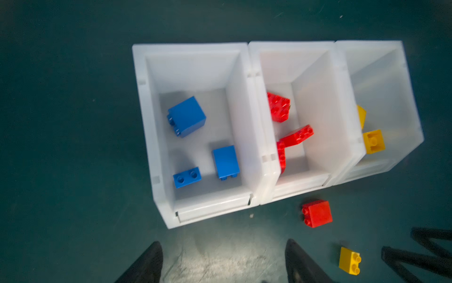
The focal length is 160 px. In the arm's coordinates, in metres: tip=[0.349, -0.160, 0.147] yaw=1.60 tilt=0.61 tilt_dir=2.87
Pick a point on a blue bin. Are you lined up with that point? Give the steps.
Blue bin: at (143, 110)
Where the gripper would land, going straight down: (205, 208)
Error right in the picture ~ -0.063 m
Error up in the picture ~ 0.093 m
Picture right, in the arm's axes = (cos(yaw), sin(yaw)) = (cos(1.60), sin(1.60)) = (-0.029, 1.000)
Picture up, in the arm's axes = (-sin(yaw), cos(yaw)) = (-1.000, -0.029)
Move = error right * picture right + error up * picture up = -0.063 * (-0.029, 1.000) + 0.093 * (-1.000, -0.029) = (-0.091, -0.066) m
Goal = tip + move = (0.349, -0.160) + (-0.091, -0.066) = (0.258, -0.226) m
Length of the move = sqrt((-0.091)**2 + (-0.066)**2) = 0.112 m
Lined up (within 0.02 m)? 0.112 >= 0.02, so no
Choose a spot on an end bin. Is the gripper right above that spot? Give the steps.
End bin: at (366, 45)
Where the gripper would land, going straight down: (205, 208)
Error right in the picture ~ 0.215 m
Error up in the picture ~ 0.198 m
Picture right, in the arm's axes = (cos(yaw), sin(yaw)) = (cos(1.60), sin(1.60)) = (-0.029, 1.000)
Picture up, in the arm's axes = (-sin(yaw), cos(yaw)) = (-1.000, -0.029)
Move = error right * picture right + error up * picture up = 0.215 * (-0.029, 1.000) + 0.198 * (-1.000, -0.029) = (-0.204, 0.209) m
Goal = tip + move = (0.349, -0.160) + (-0.204, 0.209) = (0.145, 0.049) m
Length of the move = sqrt((-0.204)**2 + 0.209**2) = 0.292 m
Lined up (within 0.02 m)? 0.292 >= 0.02, so no
